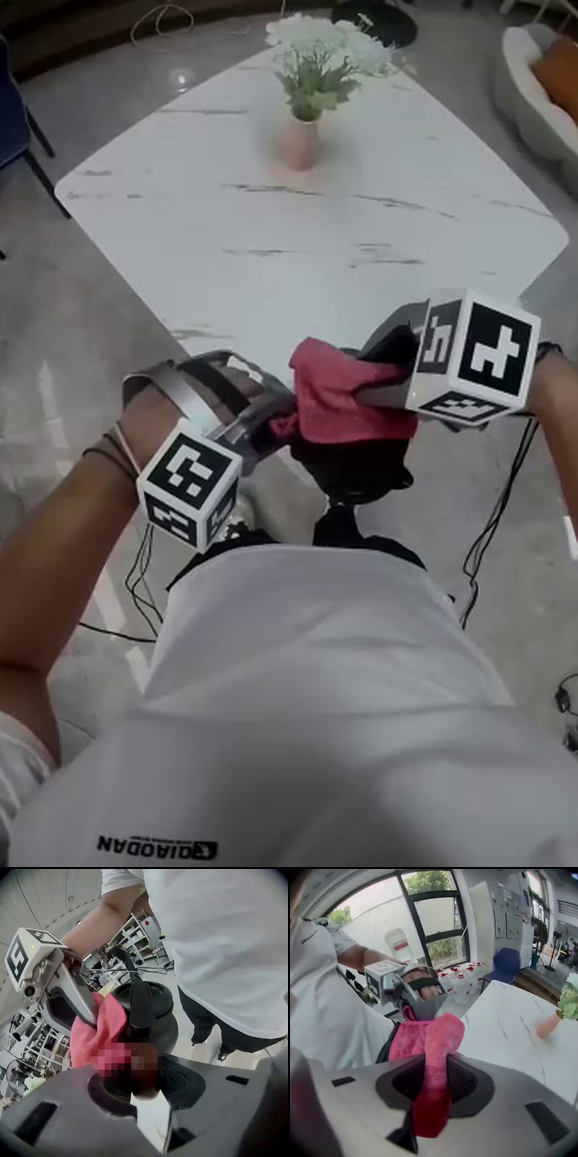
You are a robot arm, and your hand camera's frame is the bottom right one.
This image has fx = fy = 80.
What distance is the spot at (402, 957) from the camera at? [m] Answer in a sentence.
I'd estimate 0.962 metres.
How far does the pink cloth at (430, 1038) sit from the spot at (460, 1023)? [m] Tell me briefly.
Straight line: 0.050 metres.
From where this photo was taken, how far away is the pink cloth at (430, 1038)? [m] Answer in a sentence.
That's 0.106 metres.
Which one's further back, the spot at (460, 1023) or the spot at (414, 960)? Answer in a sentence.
The spot at (414, 960) lies farther out.
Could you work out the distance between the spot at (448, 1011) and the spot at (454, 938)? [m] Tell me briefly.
About 1.558 metres.
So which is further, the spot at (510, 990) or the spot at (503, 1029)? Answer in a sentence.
My answer is the spot at (510, 990).
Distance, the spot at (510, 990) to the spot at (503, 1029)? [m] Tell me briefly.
About 0.294 metres apart.
